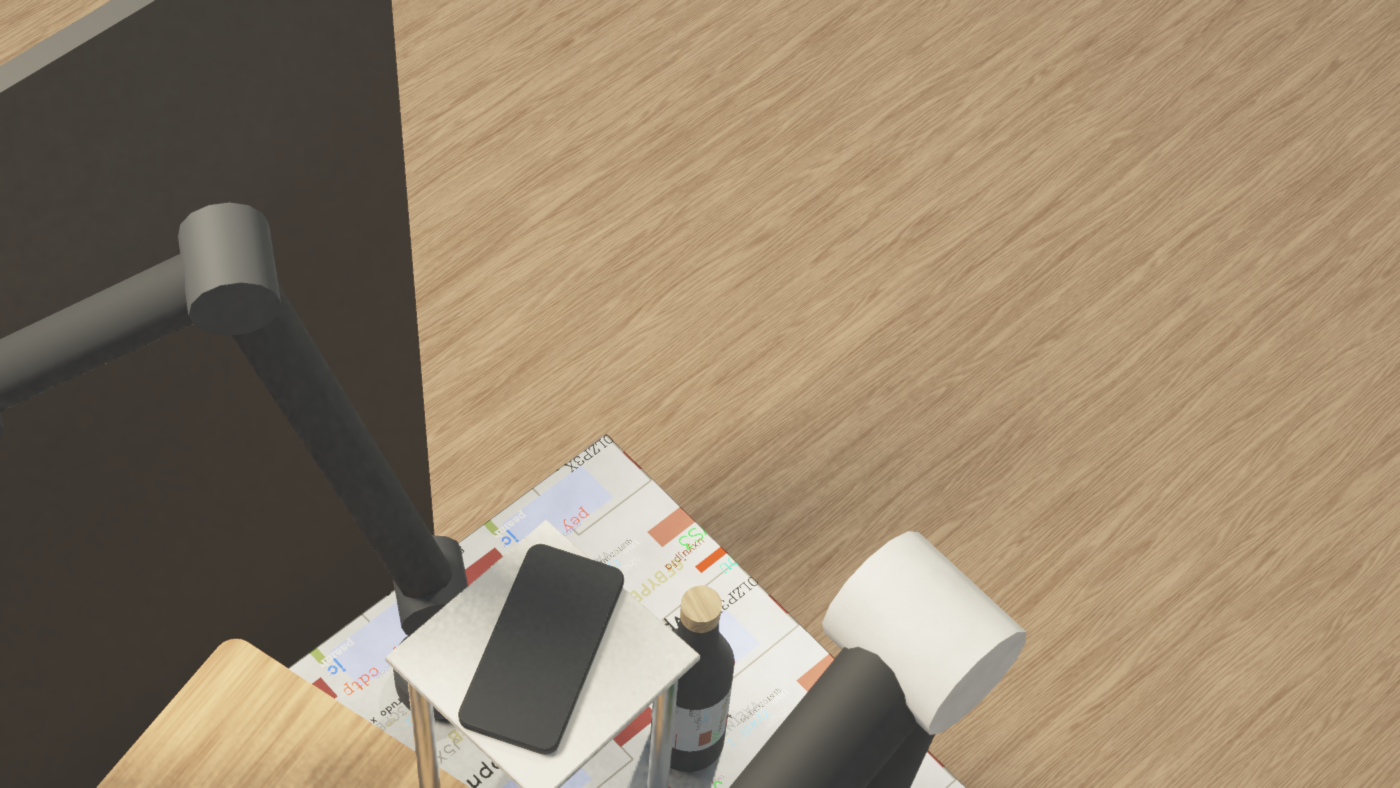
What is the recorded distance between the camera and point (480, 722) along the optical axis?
5.721 ft

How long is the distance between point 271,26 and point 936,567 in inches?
33.80

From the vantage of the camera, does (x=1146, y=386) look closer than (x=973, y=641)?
No

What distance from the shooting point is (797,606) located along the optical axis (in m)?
2.95

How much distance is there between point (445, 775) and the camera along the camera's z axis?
202.9 cm

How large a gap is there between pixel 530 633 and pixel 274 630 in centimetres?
95.9

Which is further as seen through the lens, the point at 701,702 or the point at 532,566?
the point at 701,702

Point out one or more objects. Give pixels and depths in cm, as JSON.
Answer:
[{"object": "bottle", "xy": [702, 683], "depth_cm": 191.8}]

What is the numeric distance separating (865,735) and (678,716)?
64.3 cm

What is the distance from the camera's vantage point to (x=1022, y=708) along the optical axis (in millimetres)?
2896

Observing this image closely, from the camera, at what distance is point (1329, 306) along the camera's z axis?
10.543 feet

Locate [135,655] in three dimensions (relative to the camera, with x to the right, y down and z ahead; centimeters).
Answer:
(-55.0, 25.5, 250.1)

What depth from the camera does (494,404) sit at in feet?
10.10

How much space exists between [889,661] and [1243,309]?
1.98m

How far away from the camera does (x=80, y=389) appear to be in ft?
6.95

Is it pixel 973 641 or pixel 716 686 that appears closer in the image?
pixel 973 641

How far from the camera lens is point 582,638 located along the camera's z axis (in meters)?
1.78

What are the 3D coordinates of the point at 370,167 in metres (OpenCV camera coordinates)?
(-0.283, -0.194, 2.204)
